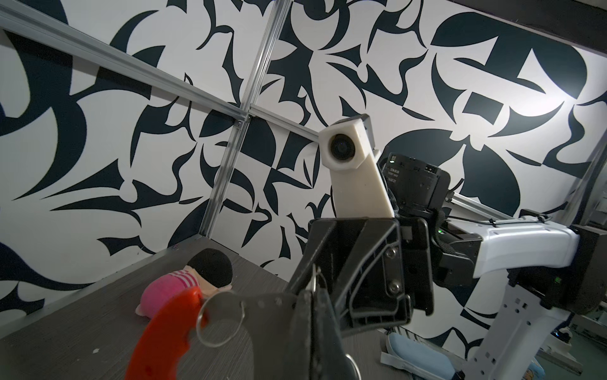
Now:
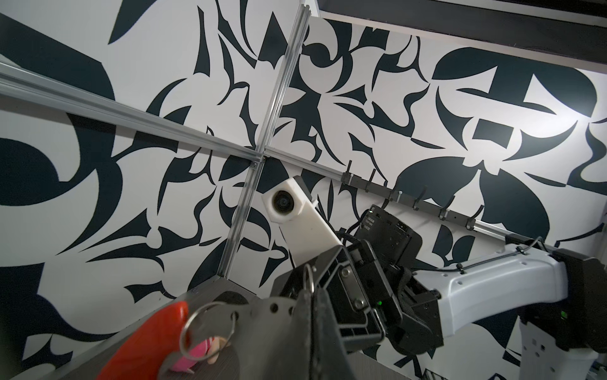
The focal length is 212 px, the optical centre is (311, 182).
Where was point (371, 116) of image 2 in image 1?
[364, 80]
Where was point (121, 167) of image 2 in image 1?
[83, 108]
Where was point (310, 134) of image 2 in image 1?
[299, 95]
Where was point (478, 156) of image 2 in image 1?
[465, 131]
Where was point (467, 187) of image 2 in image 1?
[450, 161]
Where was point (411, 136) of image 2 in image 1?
[402, 105]
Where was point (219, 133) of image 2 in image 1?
[199, 83]
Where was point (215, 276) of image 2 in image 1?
[196, 235]
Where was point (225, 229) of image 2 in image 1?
[207, 188]
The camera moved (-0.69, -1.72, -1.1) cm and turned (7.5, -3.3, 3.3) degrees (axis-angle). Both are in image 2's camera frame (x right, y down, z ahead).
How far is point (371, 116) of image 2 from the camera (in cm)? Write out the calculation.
In image 1: (364, 80)
Lens distortion: small, but non-square pixels can throw off triangulation
Depth: about 71.9 cm
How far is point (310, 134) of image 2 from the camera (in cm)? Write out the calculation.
In image 1: (299, 95)
Lens distortion: small
With the camera's turn undone = (299, 95) rotated by (-7.5, 3.3, -3.3) degrees = (308, 127)
Parallax in y = 127 - 134 = -7 px, too small to triangulate
Depth: about 76.2 cm
